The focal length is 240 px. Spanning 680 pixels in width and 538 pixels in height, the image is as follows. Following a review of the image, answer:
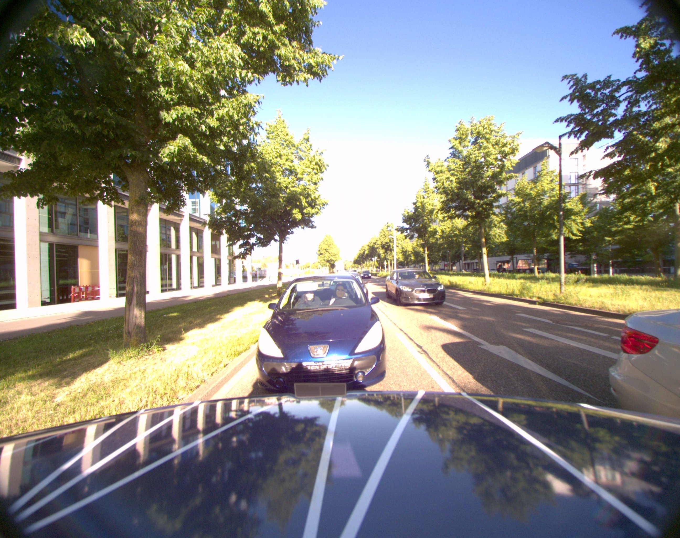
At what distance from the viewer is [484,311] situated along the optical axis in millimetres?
8750

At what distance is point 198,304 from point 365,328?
1249 cm

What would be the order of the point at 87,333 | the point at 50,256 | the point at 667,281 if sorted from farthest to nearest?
the point at 50,256
the point at 667,281
the point at 87,333

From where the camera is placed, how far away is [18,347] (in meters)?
5.92

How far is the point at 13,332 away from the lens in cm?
720

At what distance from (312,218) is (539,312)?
11651 millimetres

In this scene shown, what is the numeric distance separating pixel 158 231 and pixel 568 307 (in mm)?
24920

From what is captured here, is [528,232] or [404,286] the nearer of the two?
[404,286]

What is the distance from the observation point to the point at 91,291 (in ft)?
50.3

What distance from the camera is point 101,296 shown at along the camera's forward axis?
1601 centimetres

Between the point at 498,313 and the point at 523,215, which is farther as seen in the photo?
the point at 523,215

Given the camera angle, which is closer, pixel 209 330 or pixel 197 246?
pixel 209 330

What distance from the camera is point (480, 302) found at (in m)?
10.7

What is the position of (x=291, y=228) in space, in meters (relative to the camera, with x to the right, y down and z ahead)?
(-2.91, -2.50, 14.00)

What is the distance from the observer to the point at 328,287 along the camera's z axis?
440 centimetres

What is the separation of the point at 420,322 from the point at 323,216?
833 cm

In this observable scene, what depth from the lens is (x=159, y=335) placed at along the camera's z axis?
644 cm

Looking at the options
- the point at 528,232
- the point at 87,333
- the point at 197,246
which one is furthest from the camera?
the point at 197,246

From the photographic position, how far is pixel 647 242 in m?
23.0

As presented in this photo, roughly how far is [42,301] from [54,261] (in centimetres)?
534

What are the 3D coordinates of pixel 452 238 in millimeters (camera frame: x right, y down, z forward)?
(19376, -5675, 41515)

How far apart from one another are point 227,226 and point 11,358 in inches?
371

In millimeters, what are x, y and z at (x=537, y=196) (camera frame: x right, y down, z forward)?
(18940, -7256, 23037)
